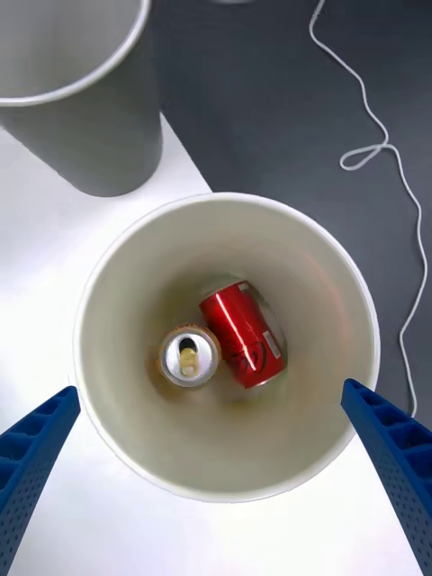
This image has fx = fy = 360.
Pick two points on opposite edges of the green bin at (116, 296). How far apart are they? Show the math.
Actual size ≈ 20.4 cm
Opposite edges: (166, 488), (284, 205)
Size in the image = √((284 - 166)² + (488 - 205)²) = 307 px
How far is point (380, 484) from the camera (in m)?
0.432
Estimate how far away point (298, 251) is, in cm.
28.7
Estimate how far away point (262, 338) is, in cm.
40.4
